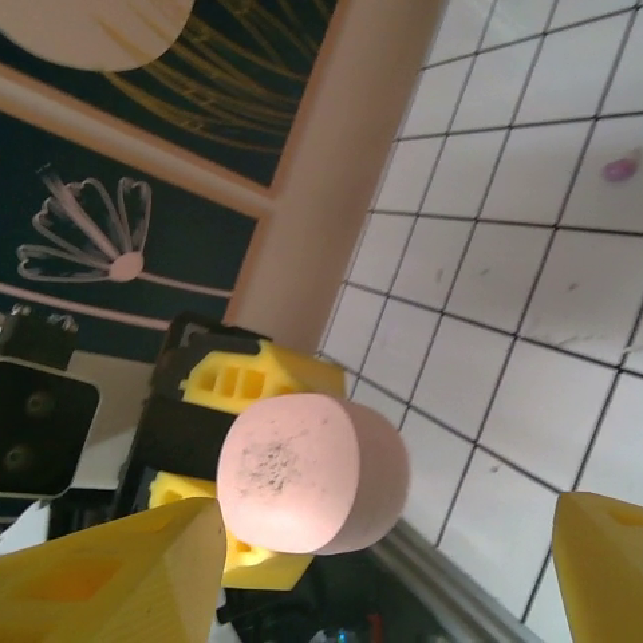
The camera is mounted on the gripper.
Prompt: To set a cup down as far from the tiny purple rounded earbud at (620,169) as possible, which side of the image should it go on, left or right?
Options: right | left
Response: left

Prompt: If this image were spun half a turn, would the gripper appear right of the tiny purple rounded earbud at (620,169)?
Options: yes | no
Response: yes

